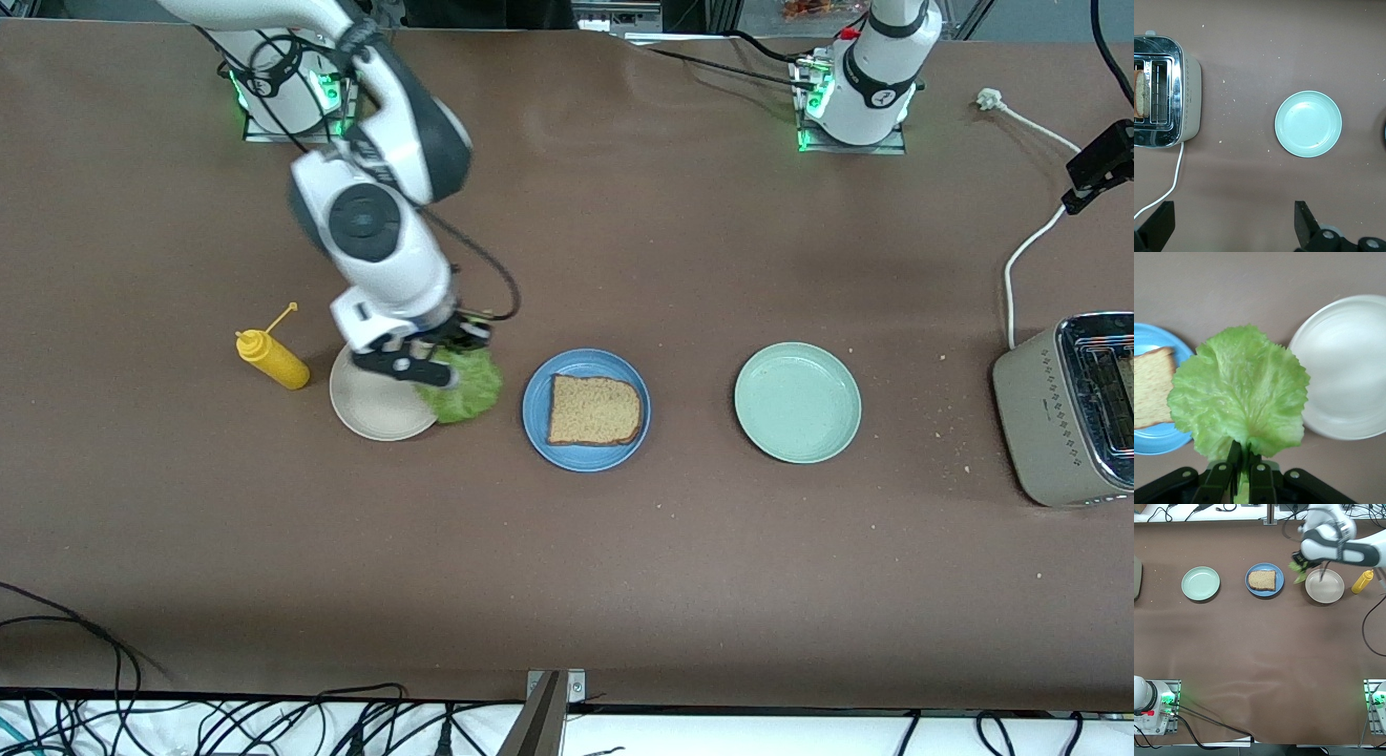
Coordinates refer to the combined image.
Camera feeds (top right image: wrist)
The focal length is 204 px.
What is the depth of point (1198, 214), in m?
0.650
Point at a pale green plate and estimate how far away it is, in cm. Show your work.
Location: (1308, 124)
Edges: (1274, 124), (1342, 124)
Apparent size = 1342 - 1274 = 68 px
Real size: about 19.9 cm
Distance = focal length * real size / apparent size = 204 * 19.9 / 68 = 59.7 cm
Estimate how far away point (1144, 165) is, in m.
0.642
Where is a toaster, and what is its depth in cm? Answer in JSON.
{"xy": [1157, 99], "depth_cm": 47.3}
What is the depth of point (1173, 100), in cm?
44.4
